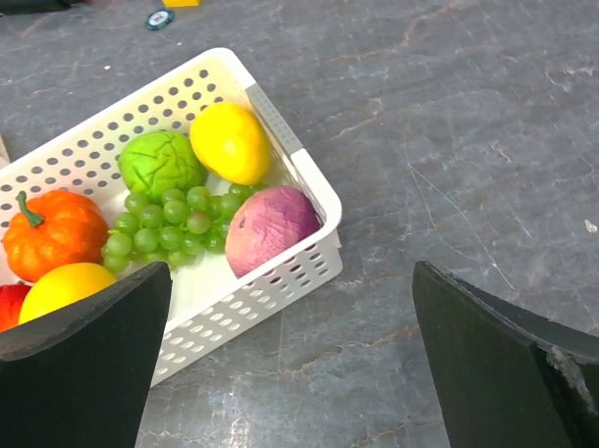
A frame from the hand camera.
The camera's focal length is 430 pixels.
Which way in the image would the pumpkin need to slide to cover the yellow fruit at pixel column 229, row 140, right or left?
Answer:
Right
In the camera view, does sliding the pumpkin toward the yellow fruit at pixel column 229, row 140 mean moving it right or left?
Answer:
Right
